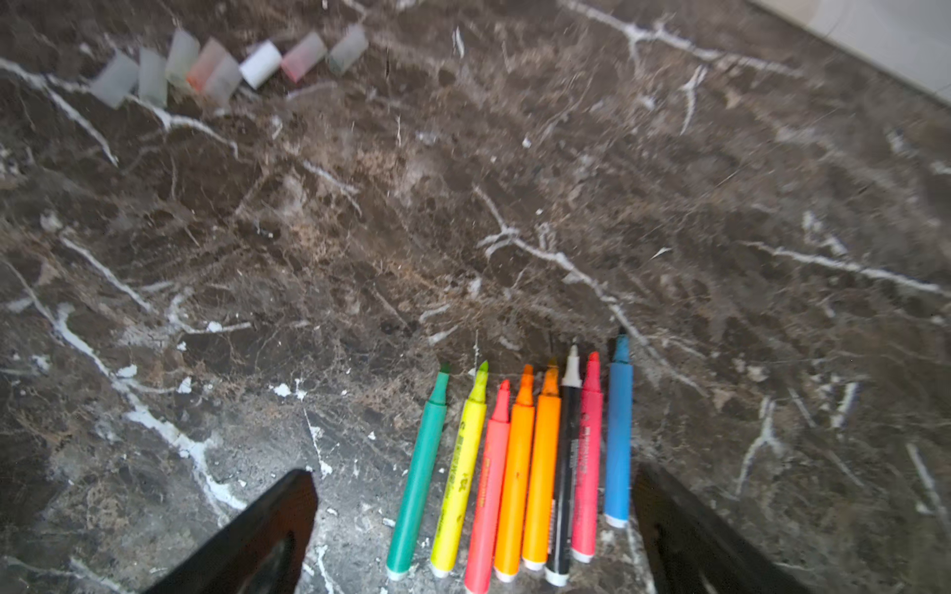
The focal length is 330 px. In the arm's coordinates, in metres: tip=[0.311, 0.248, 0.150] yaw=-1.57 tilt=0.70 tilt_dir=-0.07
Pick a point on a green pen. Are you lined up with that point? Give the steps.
Green pen: pixel (434, 413)
Spot straight below the gripper: (462, 425)
Offset right in the picture ≈ -0.019 m
Offset up in the picture ≈ 0.007 m
Picture right, in the arm's axes = (cos(yaw), sin(yaw)) = (cos(-1.57), sin(-1.57)) = (0.001, -1.000)
Picture up, in the arm's axes = (-sin(yaw), cos(yaw)) = (1.000, 0.001)
Move = offset right × picture right + offset up × picture up = -0.019 × (0.001, -1.000) + 0.007 × (1.000, 0.001) = (0.007, 0.019) m
Goal = tip + move = (0.311, 0.248) + (0.007, 0.019) = (0.318, 0.267) m
Length of the move = √(0.007² + 0.019²) = 0.02025 m
Lined up (within 0.02 m)? 0.02025 ≥ 0.02, so no
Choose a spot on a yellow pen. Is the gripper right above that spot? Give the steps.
Yellow pen: pixel (473, 411)
Spot straight below the gripper: (462, 425)
Offset right in the picture ≈ 0.007 m
Offset up in the picture ≈ 0.008 m
Picture right, in the arm's axes = (cos(yaw), sin(yaw)) = (cos(-1.57), sin(-1.57)) = (0.001, -1.000)
Picture up, in the arm's axes = (-sin(yaw), cos(yaw)) = (1.000, 0.001)
Move = offset right × picture right + offset up × picture up = 0.007 × (0.001, -1.000) + 0.008 × (1.000, 0.001) = (0.008, -0.007) m
Goal = tip + move = (0.311, 0.248) + (0.008, -0.007) = (0.319, 0.241) m
Length of the move = √(0.008² + (-0.007)²) = 0.011 m
Lined up (within 0.02 m)? 0.011 < 0.02, so yes
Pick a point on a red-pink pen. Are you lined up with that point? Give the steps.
Red-pink pen: pixel (497, 434)
Spot straight below the gripper: (462, 425)
Offset right in the picture ≈ 0.023 m
Offset up in the picture ≈ -0.005 m
Picture right, in the arm's axes = (cos(yaw), sin(yaw)) = (cos(-1.57), sin(-1.57)) = (0.001, -1.000)
Picture up, in the arm's axes = (-sin(yaw), cos(yaw)) = (1.000, 0.001)
Move = offset right × picture right + offset up × picture up = 0.023 × (0.001, -1.000) + (-0.005) × (1.000, 0.001) = (-0.005, -0.023) m
Goal = tip + move = (0.311, 0.248) + (-0.005, -0.023) = (0.306, 0.225) m
Length of the move = √((-0.005)² + (-0.023)²) = 0.024 m
Lined up (within 0.02 m)? 0.024 ≥ 0.02, so no
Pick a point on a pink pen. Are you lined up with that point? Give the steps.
Pink pen: pixel (592, 399)
Spot straight below the gripper: (462, 425)
Offset right in the picture ≈ 0.089 m
Offset up in the picture ≈ 0.017 m
Picture right, in the arm's axes = (cos(yaw), sin(yaw)) = (cos(-1.57), sin(-1.57)) = (0.001, -1.000)
Picture up, in the arm's axes = (-sin(yaw), cos(yaw)) = (1.000, 0.001)
Move = offset right × picture right + offset up × picture up = 0.089 × (0.001, -1.000) + 0.017 × (1.000, 0.001) = (0.017, -0.089) m
Goal = tip + move = (0.311, 0.248) + (0.017, -0.089) = (0.328, 0.159) m
Length of the move = √(0.017² + (-0.089)²) = 0.091 m
Lined up (within 0.02 m)? 0.091 ≥ 0.02, so no
